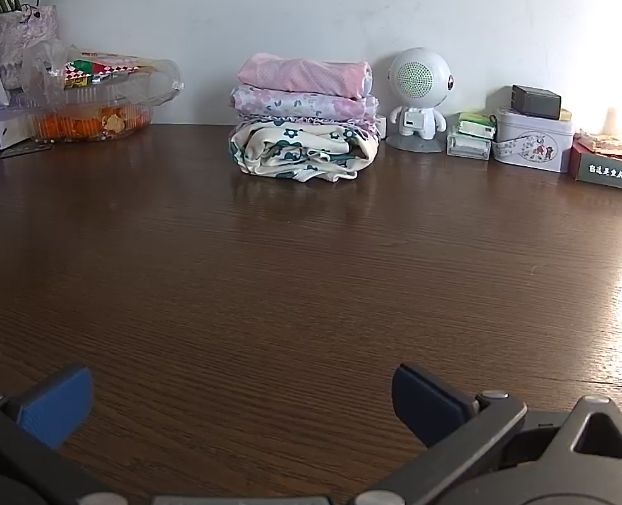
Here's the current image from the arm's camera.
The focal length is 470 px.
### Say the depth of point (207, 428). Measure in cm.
Estimated at 19.2 centimetres.

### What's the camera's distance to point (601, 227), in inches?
Its depth is about 15.7 inches.

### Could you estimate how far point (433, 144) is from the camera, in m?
I'd estimate 0.602 metres.

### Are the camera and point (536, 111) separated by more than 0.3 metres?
Yes

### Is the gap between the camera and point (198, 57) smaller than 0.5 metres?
No

